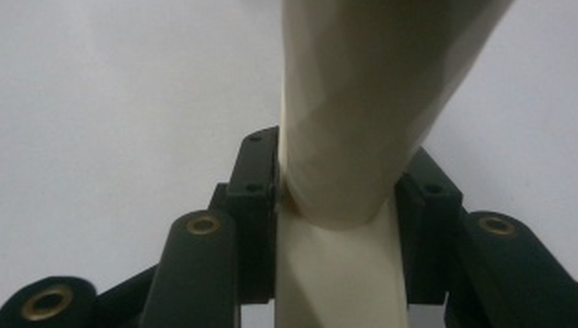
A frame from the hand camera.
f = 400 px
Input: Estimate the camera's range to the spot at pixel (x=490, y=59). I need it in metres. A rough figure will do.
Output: 0.21 m
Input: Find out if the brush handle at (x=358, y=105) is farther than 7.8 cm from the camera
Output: no
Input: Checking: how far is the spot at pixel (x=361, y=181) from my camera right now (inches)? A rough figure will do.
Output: 3 in
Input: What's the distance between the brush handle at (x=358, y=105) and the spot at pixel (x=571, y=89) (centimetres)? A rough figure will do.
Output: 21 cm
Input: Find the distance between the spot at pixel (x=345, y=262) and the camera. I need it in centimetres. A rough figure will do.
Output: 8 cm
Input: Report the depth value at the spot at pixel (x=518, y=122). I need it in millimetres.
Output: 198 mm
